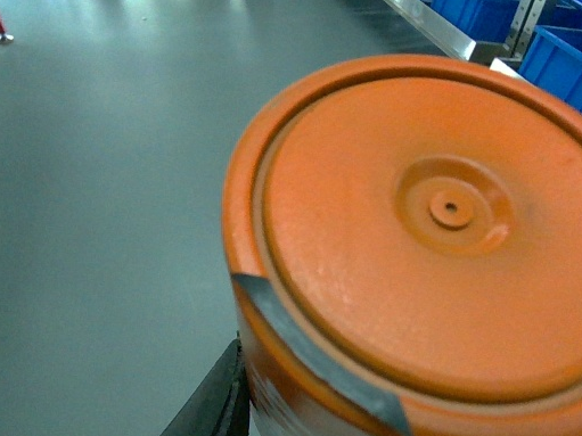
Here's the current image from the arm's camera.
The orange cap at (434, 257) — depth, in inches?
About 2.5 inches.
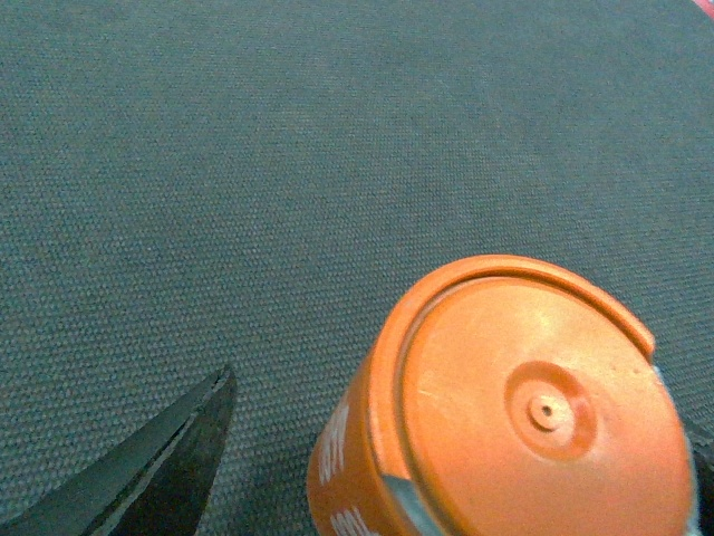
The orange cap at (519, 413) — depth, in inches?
About 2.4 inches.
